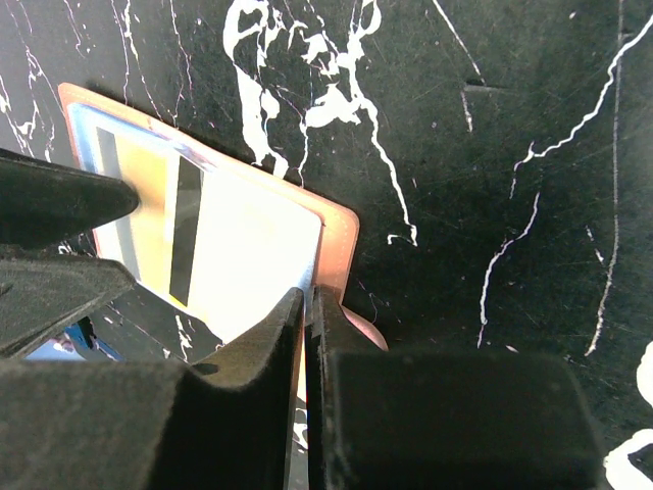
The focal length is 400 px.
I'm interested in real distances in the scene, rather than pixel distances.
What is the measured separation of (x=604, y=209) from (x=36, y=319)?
16.9 centimetres

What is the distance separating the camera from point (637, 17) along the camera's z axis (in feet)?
0.240

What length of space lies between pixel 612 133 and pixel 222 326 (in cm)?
17.3

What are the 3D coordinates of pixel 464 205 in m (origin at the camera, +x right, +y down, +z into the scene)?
(0.037, -0.012, 0.108)

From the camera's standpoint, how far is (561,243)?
0.323 feet

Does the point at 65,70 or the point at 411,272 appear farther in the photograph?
the point at 65,70

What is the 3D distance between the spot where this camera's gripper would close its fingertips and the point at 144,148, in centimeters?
9.2

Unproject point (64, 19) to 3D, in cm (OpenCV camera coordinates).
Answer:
(-11.2, -9.8, 17.0)

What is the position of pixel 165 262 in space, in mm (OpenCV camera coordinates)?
(-80, 7, 199)

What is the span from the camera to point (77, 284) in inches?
5.23

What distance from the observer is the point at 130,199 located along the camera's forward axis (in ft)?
0.599

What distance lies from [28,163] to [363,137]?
0.138m

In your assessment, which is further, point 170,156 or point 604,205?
point 170,156

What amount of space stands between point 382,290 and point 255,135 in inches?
2.73

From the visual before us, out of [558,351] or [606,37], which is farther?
[558,351]

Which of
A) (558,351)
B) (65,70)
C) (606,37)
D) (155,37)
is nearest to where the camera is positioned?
(606,37)

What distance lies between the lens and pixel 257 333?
0.318 feet

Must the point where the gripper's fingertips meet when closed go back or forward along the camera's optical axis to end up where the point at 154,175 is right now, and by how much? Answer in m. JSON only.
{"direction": "forward", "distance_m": 0.022}

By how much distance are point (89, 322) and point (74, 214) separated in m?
0.225

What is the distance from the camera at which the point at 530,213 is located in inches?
3.93

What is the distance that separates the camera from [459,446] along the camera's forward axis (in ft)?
0.097

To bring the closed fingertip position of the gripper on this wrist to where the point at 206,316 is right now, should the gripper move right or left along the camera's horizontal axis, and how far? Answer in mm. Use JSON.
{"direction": "left", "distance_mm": 53}

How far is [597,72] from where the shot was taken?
80 mm

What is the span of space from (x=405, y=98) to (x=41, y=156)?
245 millimetres

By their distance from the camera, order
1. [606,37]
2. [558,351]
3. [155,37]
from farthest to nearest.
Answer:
[155,37] → [558,351] → [606,37]

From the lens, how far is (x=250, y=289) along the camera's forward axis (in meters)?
0.173

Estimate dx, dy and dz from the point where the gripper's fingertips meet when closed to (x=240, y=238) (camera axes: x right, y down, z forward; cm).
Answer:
(-2.7, -2.1, 1.2)
